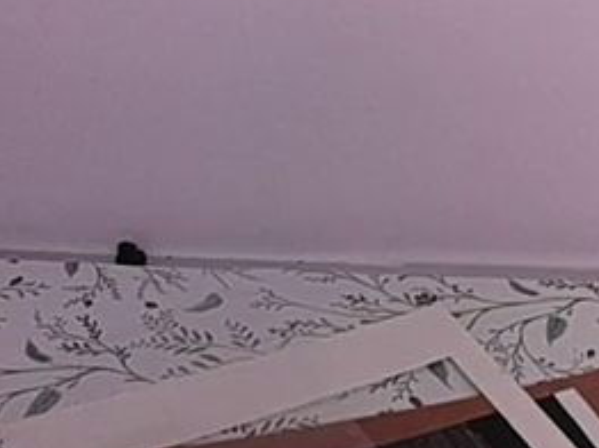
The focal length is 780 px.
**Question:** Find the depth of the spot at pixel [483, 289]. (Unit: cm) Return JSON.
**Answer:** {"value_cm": 55.4}

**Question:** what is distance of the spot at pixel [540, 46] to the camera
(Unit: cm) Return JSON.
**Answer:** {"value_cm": 49.0}

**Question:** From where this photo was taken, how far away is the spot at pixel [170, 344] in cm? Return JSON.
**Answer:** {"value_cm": 49.3}

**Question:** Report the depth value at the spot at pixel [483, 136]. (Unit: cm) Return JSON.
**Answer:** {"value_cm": 52.7}

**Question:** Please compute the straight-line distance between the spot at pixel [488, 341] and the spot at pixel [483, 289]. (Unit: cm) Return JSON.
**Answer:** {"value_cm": 5.7}

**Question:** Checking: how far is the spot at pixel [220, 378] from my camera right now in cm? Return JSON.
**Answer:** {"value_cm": 46.9}

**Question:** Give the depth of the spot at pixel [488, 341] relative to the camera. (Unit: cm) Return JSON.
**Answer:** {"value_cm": 50.8}

